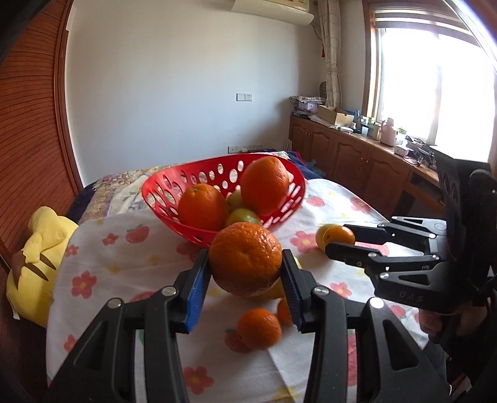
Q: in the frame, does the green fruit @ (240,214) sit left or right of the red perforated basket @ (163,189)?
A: right
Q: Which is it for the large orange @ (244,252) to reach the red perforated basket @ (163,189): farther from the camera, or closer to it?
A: farther
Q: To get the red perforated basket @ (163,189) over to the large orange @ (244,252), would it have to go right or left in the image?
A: right
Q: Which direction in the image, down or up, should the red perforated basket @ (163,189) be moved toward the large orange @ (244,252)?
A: down
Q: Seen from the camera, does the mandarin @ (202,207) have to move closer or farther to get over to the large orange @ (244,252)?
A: closer
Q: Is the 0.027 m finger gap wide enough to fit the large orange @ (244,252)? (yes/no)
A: no
